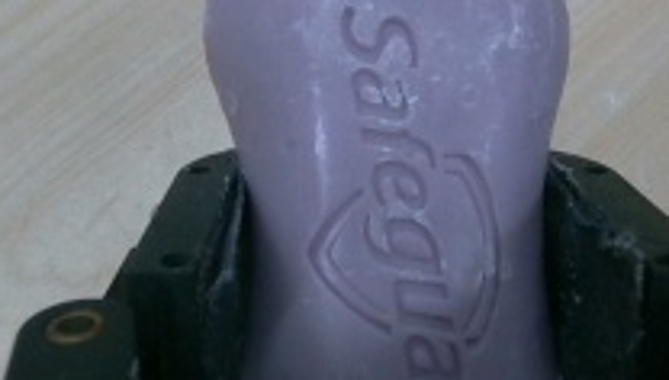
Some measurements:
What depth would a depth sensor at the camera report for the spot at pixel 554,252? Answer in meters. About 0.086 m
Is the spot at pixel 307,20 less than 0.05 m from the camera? No
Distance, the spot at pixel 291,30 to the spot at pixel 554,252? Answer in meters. About 0.042 m
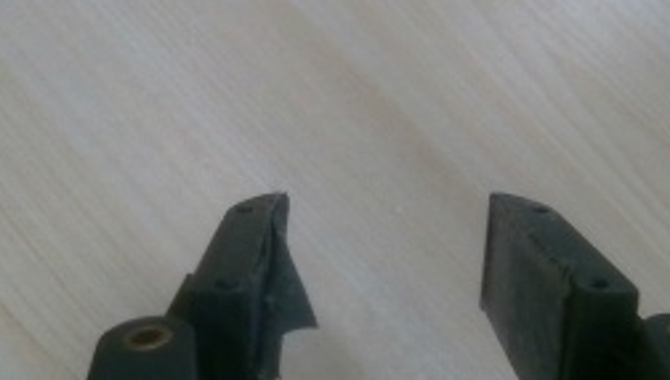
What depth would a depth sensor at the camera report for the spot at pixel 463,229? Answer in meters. About 0.176 m
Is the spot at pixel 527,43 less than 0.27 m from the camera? Yes
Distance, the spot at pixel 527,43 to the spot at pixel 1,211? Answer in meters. About 0.176 m
